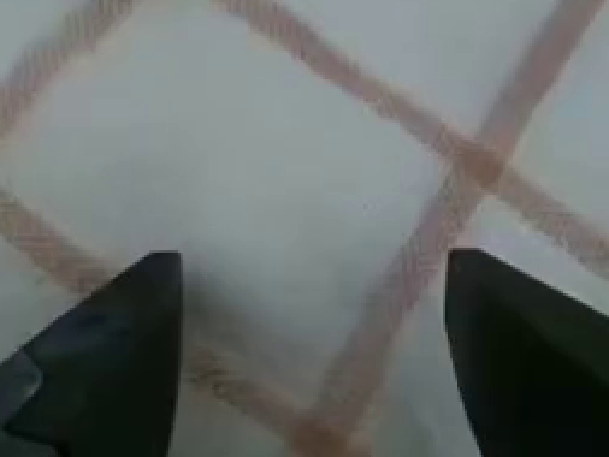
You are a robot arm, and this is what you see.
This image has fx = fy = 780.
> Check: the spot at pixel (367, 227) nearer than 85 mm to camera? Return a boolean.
false
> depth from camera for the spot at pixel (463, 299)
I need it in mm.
It's about 103 mm away.
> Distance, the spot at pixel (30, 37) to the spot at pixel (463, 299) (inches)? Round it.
I'd say 3 in.
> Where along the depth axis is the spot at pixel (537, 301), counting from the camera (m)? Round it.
It's 0.09 m away.
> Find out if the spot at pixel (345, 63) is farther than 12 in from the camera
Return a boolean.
false
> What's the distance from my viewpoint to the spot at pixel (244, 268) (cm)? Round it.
The spot at pixel (244, 268) sits about 13 cm away.
